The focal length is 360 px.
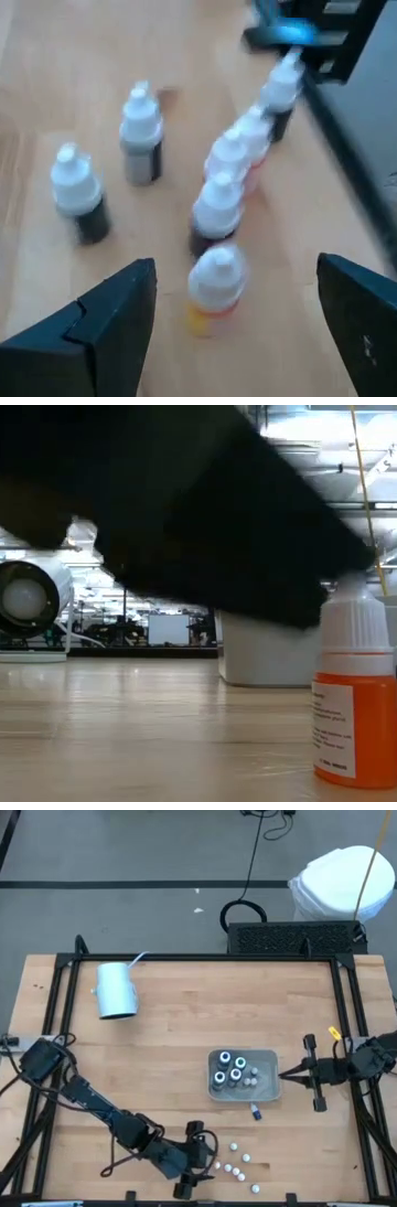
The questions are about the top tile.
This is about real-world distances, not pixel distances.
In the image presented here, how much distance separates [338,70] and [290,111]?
1.328ft

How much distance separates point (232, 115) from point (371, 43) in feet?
6.711

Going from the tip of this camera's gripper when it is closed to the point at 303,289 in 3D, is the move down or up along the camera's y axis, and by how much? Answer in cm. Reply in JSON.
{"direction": "down", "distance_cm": 1.9}

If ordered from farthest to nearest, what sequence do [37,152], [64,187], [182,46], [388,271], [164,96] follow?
[182,46] > [164,96] > [37,152] > [388,271] > [64,187]

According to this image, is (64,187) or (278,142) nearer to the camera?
(64,187)

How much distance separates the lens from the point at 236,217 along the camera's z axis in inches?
5.15

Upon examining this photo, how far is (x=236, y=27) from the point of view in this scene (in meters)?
0.279

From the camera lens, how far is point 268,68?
0.249 meters

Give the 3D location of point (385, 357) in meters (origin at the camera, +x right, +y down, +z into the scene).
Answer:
(0.039, 0.033, 0.074)

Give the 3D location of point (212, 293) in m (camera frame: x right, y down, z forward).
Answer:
(0.004, 0.030, 0.110)

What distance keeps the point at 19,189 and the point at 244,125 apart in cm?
11.1

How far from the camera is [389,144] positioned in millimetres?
1405

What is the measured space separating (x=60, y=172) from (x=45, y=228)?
0.045 m

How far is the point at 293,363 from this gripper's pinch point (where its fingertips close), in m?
0.055

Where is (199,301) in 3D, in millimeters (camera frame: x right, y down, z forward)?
(0, 33, 115)

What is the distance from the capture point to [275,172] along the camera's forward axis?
0.191m

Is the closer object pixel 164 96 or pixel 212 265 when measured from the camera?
pixel 212 265

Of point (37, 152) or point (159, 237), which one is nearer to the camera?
point (159, 237)

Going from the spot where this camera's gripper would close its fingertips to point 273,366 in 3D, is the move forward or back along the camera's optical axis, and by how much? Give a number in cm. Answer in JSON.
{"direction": "forward", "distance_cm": 2.4}

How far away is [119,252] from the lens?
15.6 cm

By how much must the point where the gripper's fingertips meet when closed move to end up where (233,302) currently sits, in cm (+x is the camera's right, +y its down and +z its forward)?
(0.0, 1.3, 0.5)

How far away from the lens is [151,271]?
97mm

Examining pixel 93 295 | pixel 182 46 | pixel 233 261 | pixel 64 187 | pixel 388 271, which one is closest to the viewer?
pixel 93 295

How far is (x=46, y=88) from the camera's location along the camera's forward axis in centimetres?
21.7

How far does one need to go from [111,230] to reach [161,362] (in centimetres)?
6.1

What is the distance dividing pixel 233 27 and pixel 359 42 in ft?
1.013

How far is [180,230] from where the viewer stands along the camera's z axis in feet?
0.540
